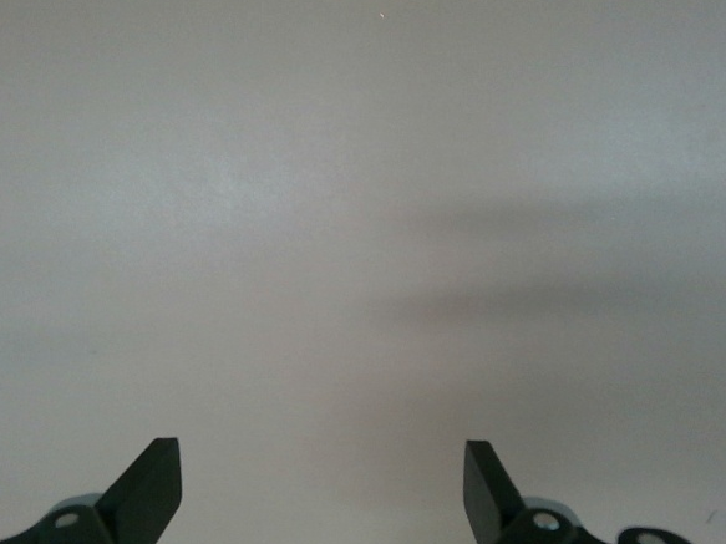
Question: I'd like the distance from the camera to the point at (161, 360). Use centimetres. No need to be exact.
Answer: 55 centimetres

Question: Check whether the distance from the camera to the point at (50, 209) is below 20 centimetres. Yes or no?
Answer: no

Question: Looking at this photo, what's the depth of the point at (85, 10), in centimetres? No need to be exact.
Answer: 50 centimetres

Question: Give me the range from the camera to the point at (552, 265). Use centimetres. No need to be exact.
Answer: 52 centimetres

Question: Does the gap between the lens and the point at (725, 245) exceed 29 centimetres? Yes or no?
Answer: yes

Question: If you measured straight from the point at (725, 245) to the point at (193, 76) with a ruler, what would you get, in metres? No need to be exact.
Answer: 0.58 metres

